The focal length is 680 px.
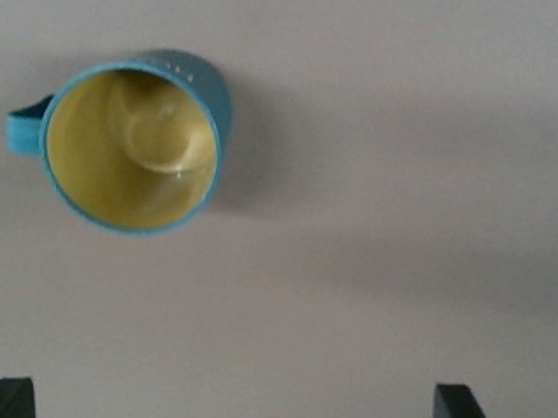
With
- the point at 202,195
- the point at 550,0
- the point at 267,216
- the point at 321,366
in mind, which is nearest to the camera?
the point at 202,195

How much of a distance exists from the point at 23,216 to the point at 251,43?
18.0 cm

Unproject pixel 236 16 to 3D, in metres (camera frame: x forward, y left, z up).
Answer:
(0.382, 0.025, 0.110)

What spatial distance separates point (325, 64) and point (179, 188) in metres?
0.11

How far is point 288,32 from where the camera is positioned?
0.38m

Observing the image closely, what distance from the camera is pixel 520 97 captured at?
392 mm

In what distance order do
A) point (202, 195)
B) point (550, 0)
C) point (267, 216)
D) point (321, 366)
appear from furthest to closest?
point (321, 366)
point (267, 216)
point (550, 0)
point (202, 195)

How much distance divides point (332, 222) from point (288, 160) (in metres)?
0.05

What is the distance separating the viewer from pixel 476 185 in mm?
411

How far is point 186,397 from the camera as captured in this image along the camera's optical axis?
465mm

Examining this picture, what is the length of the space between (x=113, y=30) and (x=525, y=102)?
0.24 m

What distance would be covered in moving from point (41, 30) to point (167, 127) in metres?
0.09

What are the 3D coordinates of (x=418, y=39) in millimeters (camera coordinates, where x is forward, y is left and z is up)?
(383, -80, 97)

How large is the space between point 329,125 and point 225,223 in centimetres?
8.9

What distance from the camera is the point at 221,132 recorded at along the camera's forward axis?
0.34 m

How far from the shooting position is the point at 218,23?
38.4 centimetres

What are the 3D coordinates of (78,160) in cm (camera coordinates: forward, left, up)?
(34.5, 10.2, 2.5)

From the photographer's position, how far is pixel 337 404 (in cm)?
46.3

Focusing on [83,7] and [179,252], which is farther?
[179,252]

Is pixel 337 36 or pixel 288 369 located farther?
pixel 288 369

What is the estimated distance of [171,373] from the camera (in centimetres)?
45.9

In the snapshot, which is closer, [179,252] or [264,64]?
[264,64]

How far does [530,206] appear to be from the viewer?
16.29 inches
